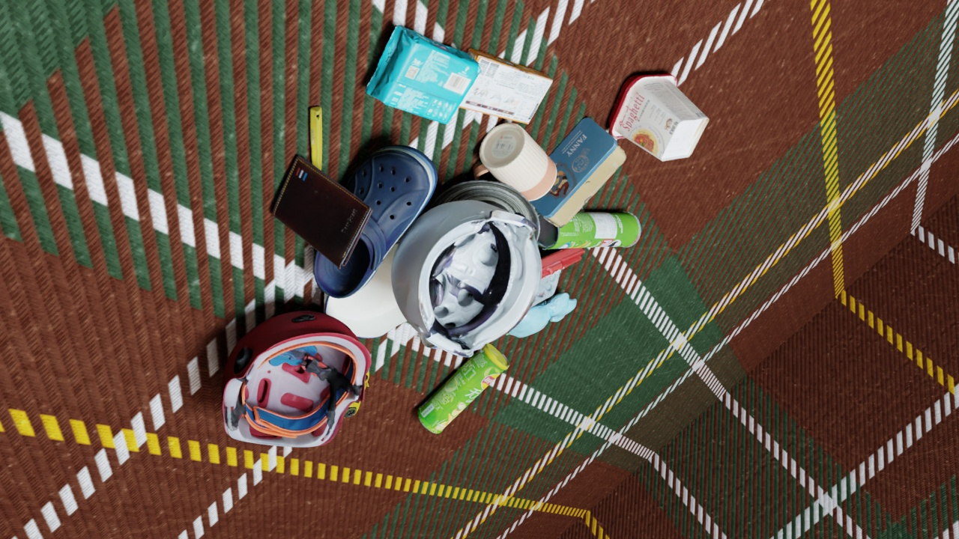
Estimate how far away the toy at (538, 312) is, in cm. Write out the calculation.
Opposite edges: (508, 333), (575, 298)
Real size ≈ 15.9 cm
Apparent size = √((575 − 508)² + (333 − 298)²) = 76 px
Focal length ≈ 690 px
Depth = focal length × real size / apparent size = 690 × 15.9 / 76 = 144.4 cm
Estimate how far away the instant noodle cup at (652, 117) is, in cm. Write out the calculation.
Opposite edges: (619, 92), (702, 133)
Real size ≈ 15.3 cm
Apparent size = √((702 − 619)² + (133 − 92)²) = 93 px
Depth = focal length × real size / apparent size = 690 × 15.3 / 93 = 113.5 cm
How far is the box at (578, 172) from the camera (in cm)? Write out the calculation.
Opposite edges: (609, 134), (538, 212)
Real size ≈ 17.6 cm
Apparent size = √((609 − 538)² + (212 − 134)²) = 105 px
Depth = focal length × real size / apparent size = 690 × 17.6 / 105 = 115.7 cm
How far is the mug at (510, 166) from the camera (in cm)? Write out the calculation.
Opposite edges: (480, 143), (556, 177)
Real size ≈ 12.8 cm
Apparent size = √((556 − 480)² + (177 − 143)²) = 83 px
Depth = focal length × real size / apparent size = 690 × 12.8 / 83 = 106.4 cm
